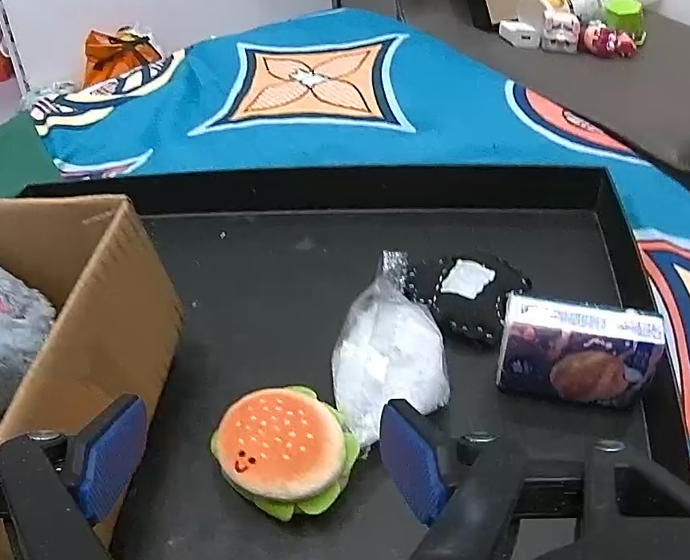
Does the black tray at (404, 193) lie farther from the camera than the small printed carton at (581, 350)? Yes
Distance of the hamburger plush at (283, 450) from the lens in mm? The photo places the hamburger plush at (283, 450) at a depth of 220 millimeters.
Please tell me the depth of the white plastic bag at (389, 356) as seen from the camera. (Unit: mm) From where the picture was taken, the white plastic bag at (389, 356) is about 245 millimeters away.
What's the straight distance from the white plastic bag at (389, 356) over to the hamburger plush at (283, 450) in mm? In the real scene, the white plastic bag at (389, 356) and the hamburger plush at (283, 450) are separated by 58 millimeters, point to point.
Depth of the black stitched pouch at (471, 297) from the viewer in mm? Measured from the camera, the black stitched pouch at (471, 297) is 286 millimeters away.
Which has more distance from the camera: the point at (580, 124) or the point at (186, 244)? Of the point at (186, 244) and the point at (580, 124), the one farther from the camera is the point at (580, 124).
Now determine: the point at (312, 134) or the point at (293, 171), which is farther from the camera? From the camera's viewpoint, the farther of the point at (312, 134) and the point at (293, 171) is the point at (312, 134).
